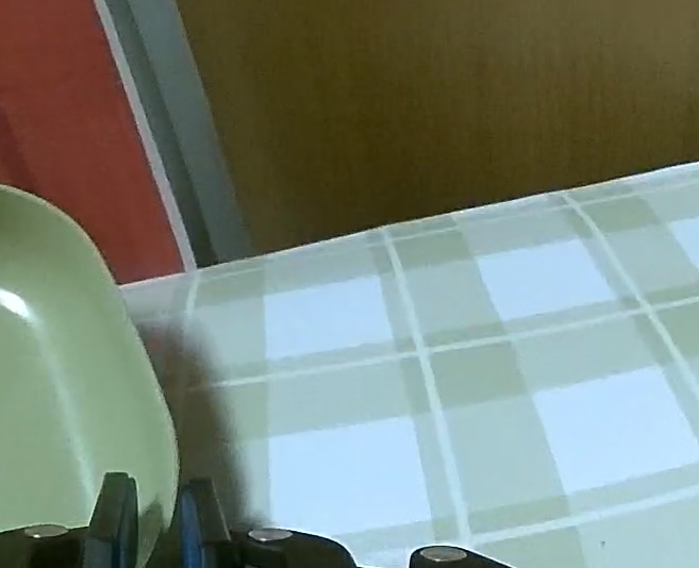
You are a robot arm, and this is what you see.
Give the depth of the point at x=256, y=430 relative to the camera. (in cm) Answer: 20.0
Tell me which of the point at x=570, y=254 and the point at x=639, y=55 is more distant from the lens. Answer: point at x=639, y=55
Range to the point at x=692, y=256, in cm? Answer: 23.2
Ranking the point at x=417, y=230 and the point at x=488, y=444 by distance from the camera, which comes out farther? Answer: point at x=417, y=230
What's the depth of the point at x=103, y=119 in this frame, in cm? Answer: 25.6
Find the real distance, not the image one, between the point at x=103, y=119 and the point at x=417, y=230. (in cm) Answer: 11.2
